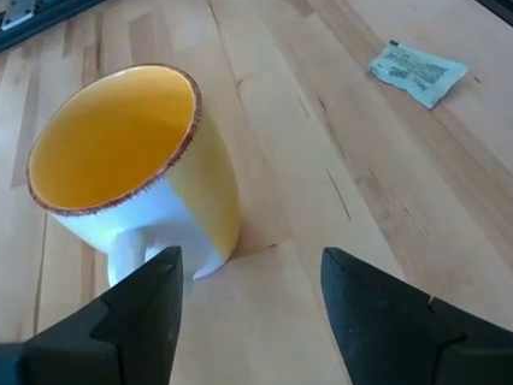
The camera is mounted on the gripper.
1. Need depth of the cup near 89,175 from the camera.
roughly 197mm
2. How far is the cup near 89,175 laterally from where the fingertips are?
75mm to the left
